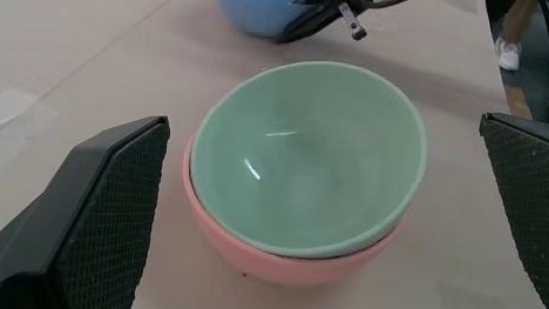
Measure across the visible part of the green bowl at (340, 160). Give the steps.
Actual span ≈ 12.3 cm
Edges: (191, 160), (425, 160)
Span in pixels = 425 − 191 = 234 px
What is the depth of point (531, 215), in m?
0.08
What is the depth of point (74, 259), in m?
0.06
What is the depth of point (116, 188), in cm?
7.4
